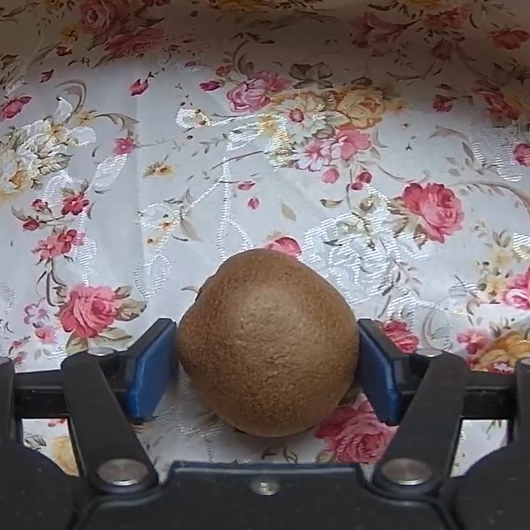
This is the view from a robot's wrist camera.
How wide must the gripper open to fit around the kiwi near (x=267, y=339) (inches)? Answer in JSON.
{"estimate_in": 2}
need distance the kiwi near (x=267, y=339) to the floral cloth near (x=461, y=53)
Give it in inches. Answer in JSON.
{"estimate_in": 7}
